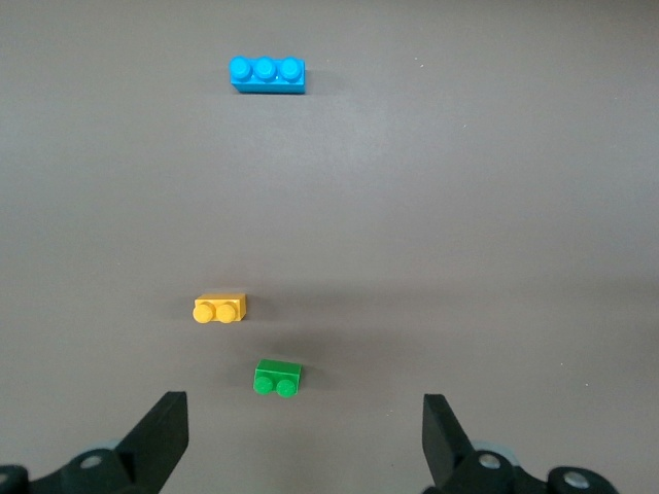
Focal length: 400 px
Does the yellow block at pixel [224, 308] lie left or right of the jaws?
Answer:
Left
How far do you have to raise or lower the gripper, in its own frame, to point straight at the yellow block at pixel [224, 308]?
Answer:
Down by 4.5 cm
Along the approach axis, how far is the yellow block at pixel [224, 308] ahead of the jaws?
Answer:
36.2 cm
